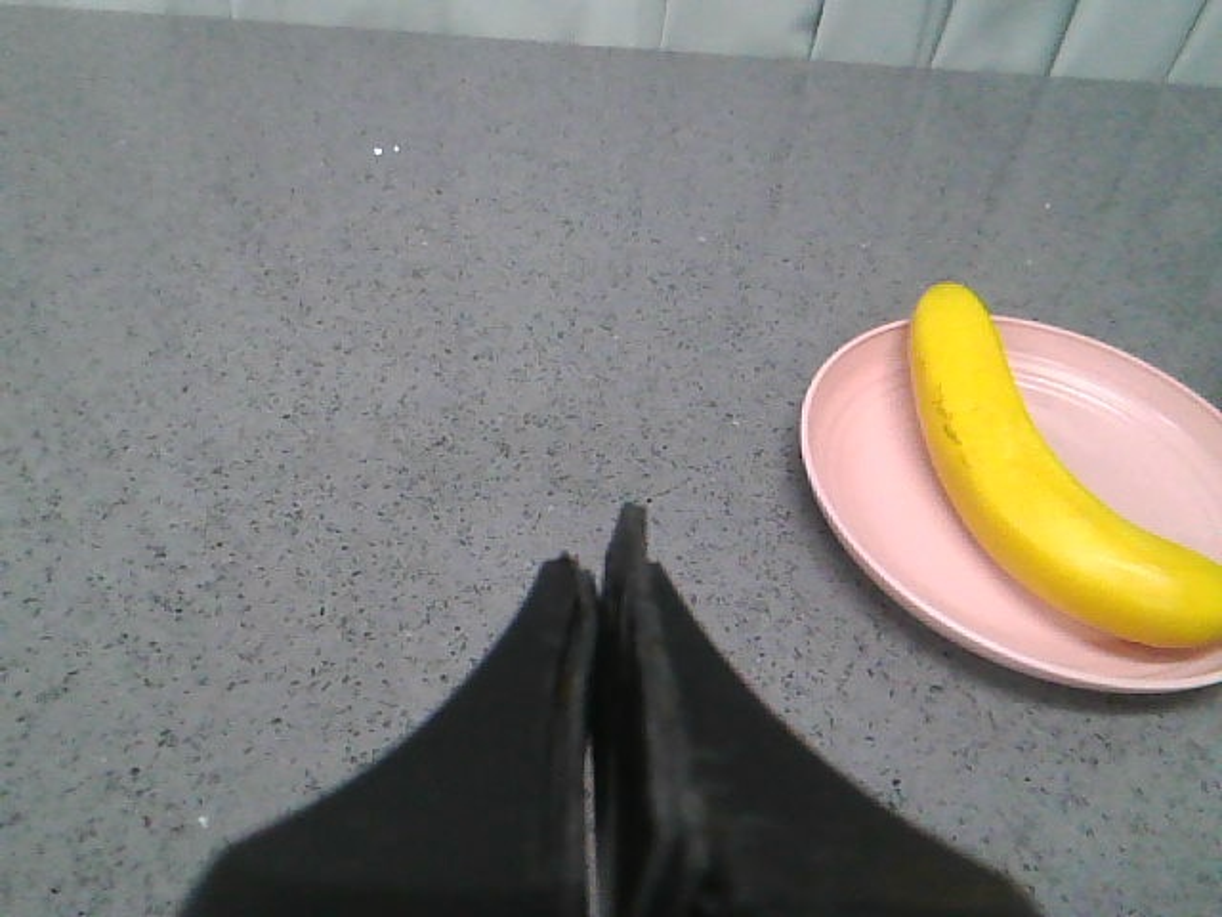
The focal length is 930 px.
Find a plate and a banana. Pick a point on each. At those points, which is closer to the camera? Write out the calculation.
Plate: pixel (1131, 430), depth ~ 42.4 cm
Banana: pixel (1127, 581), depth ~ 32.6 cm
Depths: 32.6 < 42.4
Closer to the camera: banana
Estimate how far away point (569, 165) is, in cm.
57.8
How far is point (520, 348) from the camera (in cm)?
44.9
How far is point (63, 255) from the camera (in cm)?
47.7
